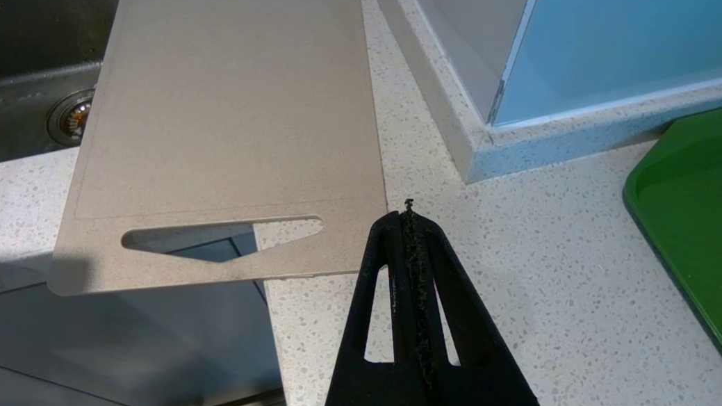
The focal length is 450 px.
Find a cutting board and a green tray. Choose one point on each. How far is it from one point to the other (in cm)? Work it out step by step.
Cutting board: at (232, 141), depth ≈ 37.0 cm
Green tray: at (714, 191), depth ≈ 34.8 cm
Offset across the image ≈ 38.4 cm
Depth offset = 37.0 - 34.8 = 2.2 cm
Straight-line distance = √(offset across the image² + depth offset²) = √(38.4² + 2.2²) = 38.5 cm
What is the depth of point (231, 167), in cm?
35.9
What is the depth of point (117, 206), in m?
0.35
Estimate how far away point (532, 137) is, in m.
0.32
